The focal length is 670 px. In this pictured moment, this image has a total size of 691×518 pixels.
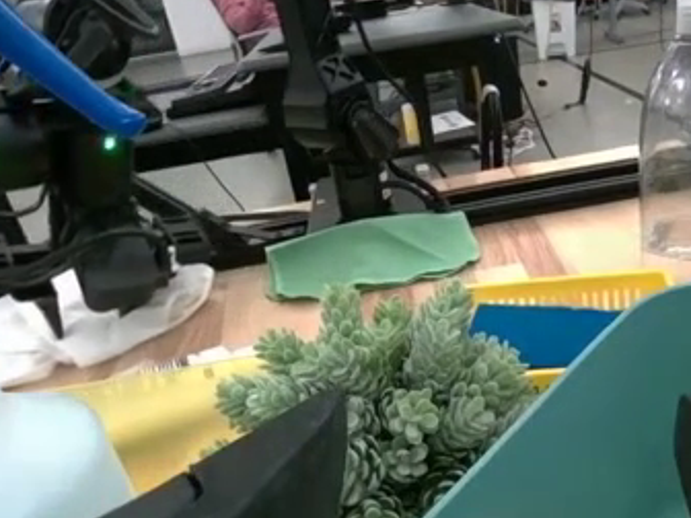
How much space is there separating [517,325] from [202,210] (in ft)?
1.389

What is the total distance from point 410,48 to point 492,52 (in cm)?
14.1

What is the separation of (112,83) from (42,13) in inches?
2.26

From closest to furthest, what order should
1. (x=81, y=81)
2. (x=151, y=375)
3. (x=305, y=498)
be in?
1. (x=305, y=498)
2. (x=81, y=81)
3. (x=151, y=375)

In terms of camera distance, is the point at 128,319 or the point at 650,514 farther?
the point at 128,319

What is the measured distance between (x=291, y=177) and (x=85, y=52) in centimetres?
72.4

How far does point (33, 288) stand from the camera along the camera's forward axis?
0.554 meters

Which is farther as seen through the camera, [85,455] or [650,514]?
[650,514]

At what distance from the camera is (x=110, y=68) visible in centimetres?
50.1

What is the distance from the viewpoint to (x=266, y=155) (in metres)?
1.211

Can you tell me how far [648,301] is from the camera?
0.263m

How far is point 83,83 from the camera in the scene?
0.517 feet

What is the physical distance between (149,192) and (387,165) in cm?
23.8

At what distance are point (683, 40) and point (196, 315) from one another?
18.16 inches

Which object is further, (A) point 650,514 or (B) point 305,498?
(A) point 650,514

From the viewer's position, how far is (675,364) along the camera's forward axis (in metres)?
0.272

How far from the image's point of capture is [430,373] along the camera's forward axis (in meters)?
0.245

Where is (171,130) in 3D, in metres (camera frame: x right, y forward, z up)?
(-0.275, 1.163, 0.206)

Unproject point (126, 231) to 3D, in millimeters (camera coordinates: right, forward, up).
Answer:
(-161, 536, 19)

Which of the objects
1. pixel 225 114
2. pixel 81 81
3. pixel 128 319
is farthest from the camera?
pixel 225 114

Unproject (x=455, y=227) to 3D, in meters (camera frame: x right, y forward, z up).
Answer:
(0.110, 0.656, 0.031)

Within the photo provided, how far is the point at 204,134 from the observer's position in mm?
1152

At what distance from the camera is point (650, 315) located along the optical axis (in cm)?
26.4
